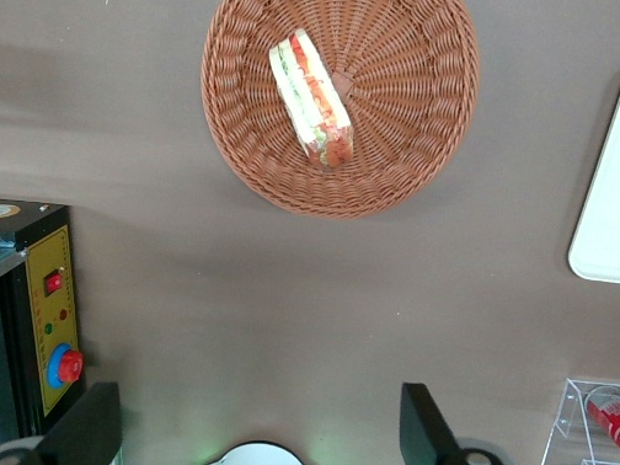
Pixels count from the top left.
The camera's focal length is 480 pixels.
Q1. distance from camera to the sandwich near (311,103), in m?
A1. Approx. 0.461 m.

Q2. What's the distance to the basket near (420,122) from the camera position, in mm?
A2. Approx. 556 mm.

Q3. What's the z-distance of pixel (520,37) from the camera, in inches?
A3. Approx. 21.1 in.

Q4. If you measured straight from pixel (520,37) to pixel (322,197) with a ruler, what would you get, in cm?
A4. Approx. 28.3 cm.

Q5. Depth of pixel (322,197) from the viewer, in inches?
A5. Approx. 22.1 in.

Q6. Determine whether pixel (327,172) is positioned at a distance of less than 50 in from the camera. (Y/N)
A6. Y.

